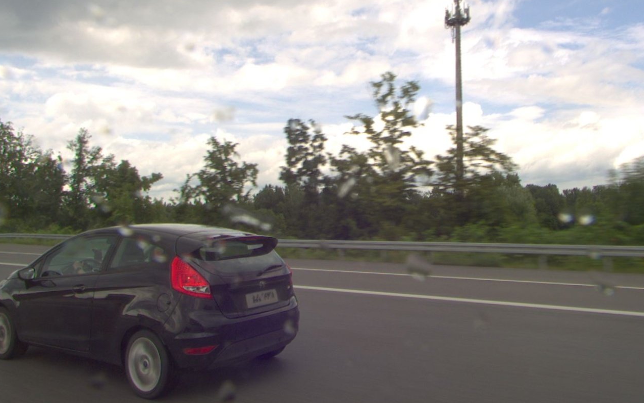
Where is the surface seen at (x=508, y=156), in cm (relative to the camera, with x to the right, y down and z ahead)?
(1044, -244, 2766)

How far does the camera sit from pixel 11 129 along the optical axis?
63967 mm

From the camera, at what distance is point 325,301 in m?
3.84

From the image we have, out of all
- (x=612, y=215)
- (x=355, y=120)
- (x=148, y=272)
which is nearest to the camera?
(x=148, y=272)

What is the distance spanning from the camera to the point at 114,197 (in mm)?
50744

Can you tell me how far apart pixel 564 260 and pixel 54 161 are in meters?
57.0

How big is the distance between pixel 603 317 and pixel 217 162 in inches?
1240

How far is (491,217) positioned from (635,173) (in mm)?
8352

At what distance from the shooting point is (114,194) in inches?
1994

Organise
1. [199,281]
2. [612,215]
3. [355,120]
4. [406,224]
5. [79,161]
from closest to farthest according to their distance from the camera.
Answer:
[199,281]
[612,215]
[406,224]
[355,120]
[79,161]

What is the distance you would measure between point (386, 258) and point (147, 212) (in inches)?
1942

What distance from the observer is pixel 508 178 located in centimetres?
2820

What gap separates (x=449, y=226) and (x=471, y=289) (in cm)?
1460

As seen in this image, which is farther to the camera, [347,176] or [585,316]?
[347,176]

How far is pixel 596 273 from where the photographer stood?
14.9 meters

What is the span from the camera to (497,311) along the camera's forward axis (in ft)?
27.2

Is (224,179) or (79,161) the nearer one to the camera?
(224,179)

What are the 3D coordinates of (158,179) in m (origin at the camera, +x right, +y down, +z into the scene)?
(-16.30, -2.10, 51.00)

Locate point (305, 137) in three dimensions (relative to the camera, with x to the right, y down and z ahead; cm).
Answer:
(-103, -380, 3128)

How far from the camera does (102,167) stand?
50612 mm

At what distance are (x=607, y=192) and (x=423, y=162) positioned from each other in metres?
10.1

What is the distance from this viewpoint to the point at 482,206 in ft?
84.9

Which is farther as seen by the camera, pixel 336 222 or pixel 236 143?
pixel 236 143
